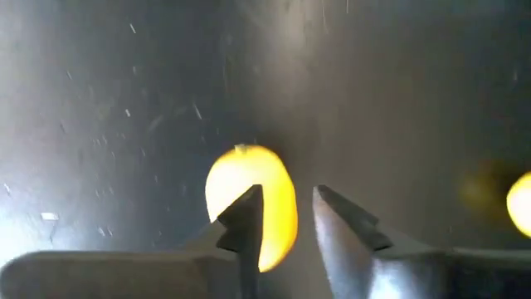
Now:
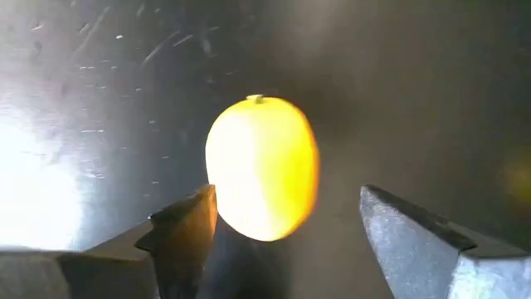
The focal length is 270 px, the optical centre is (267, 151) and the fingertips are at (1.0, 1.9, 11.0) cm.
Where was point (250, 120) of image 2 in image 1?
[240, 169]
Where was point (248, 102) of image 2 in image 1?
[236, 154]
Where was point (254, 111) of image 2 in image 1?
[242, 161]
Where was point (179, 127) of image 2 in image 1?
[178, 180]
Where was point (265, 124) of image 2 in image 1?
[251, 171]
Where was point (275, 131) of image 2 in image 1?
[258, 173]
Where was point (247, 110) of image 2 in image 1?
[237, 160]
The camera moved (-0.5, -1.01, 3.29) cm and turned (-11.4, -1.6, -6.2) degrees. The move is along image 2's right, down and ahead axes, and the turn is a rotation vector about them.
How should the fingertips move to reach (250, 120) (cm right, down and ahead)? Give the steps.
In image 1: (240, 169)
Lens distortion: small
With the camera's turn undone = (240, 169) rotated by (11.4, 1.6, 6.2) degrees = (249, 113)
Parallax in y = 113 - 120 = -7 px, too small to triangulate
Estimated depth ≈ 11.8 cm
Right of the camera = (x - centre x) * depth / focal length = (250 - 267) * 11.8 / 270 = -0.7 cm
Down from the camera = (y - centre y) * depth / focal length = (120 - 151) * 11.8 / 270 = -1.4 cm
From the fingertips = (right, down, depth) - fingertips = (-0.7, -1.4, 11.8) - (1.0, 1.9, 11.0) = (-1.7, -3.3, 0.8) cm
Would the fingertips close on that exact spot? no
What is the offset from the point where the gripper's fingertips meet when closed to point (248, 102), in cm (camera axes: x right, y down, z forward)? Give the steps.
In image 1: (236, 154)
Lens distortion: small
With the camera's turn undone = (236, 154) rotated by (11.4, 1.6, 6.2) degrees = (246, 97)
Parallax in y = 97 - 102 = -5 px, too small to triangulate
Estimated depth ≈ 12.7 cm
Right of the camera = (x - centre x) * depth / focal length = (248 - 267) * 12.7 / 270 = -0.9 cm
Down from the camera = (y - centre y) * depth / focal length = (102 - 151) * 12.7 / 270 = -2.3 cm
From the fingertips = (right, down, depth) - fingertips = (-0.9, -2.3, 12.7) - (1.0, 1.9, 11.0) = (-1.9, -4.2, 1.7) cm
Would the fingertips close on that exact spot? no
